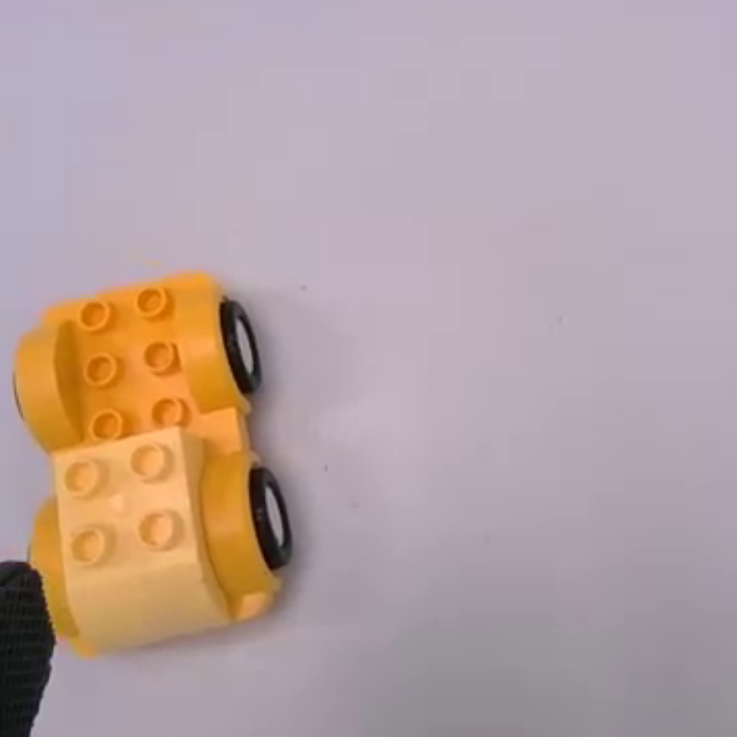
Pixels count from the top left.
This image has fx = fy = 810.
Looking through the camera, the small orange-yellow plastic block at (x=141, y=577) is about 18.3 centimetres away.
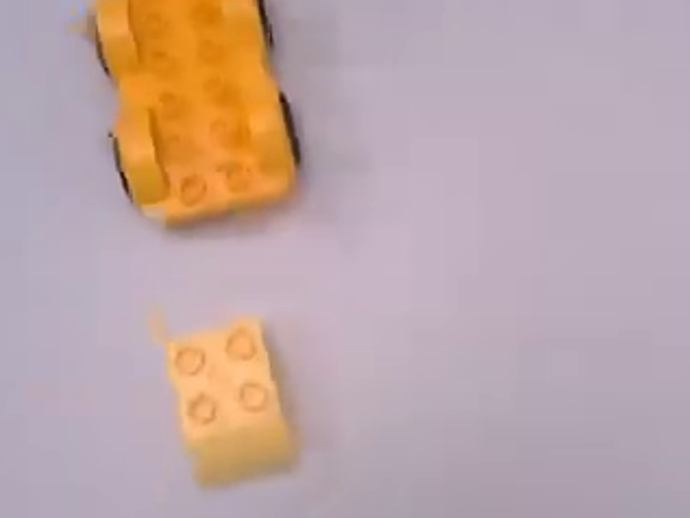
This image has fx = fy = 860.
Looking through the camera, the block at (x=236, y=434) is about 26.7 centimetres away.
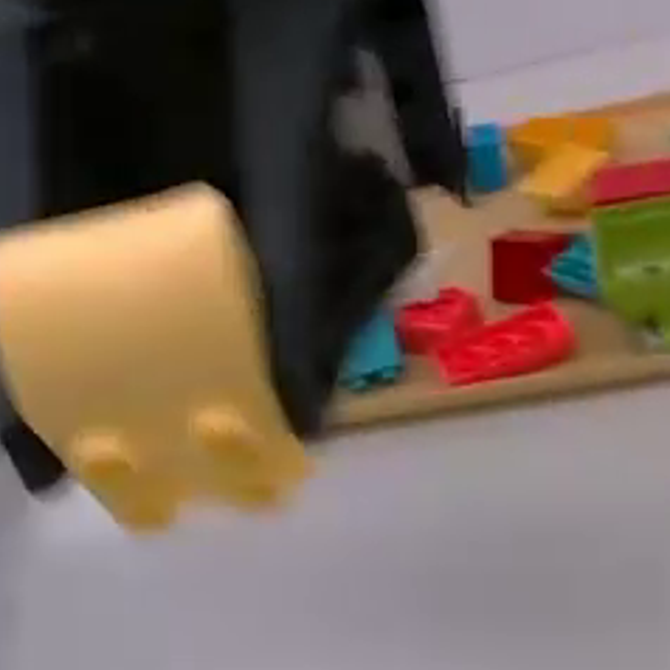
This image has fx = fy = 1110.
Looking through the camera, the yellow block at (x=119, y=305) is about 13.6 centimetres away.
